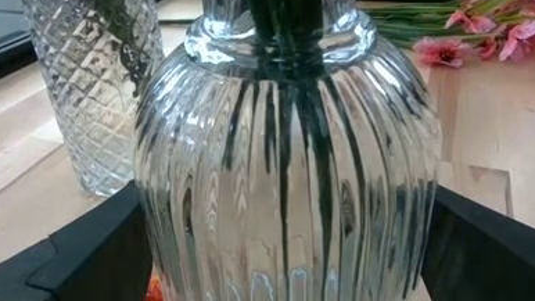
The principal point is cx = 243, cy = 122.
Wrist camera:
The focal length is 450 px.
Query: Work out the vector from the gripper's fingertips to the loose pink spray, giving x, y, z in metres along the camera axes x right, y down, z forward.
Result: (0.176, -0.096, 0.209)
